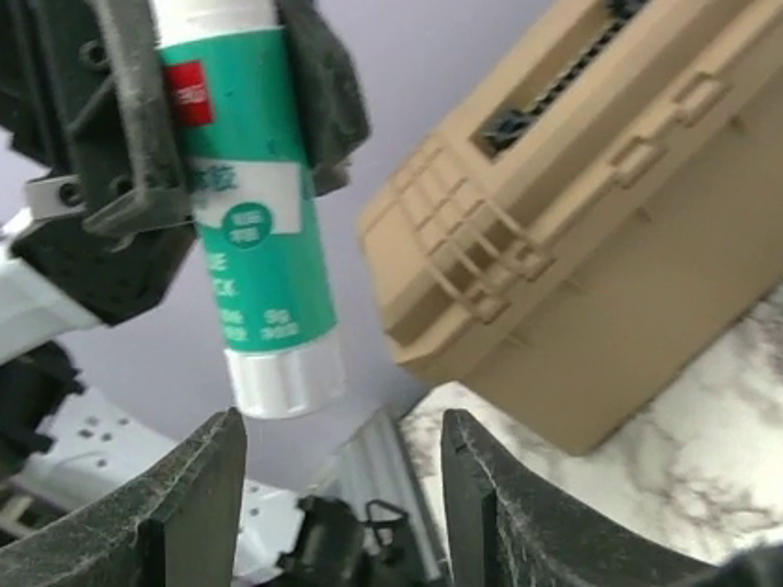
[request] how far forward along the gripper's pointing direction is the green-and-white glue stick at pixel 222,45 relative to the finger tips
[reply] 1.2 centimeters
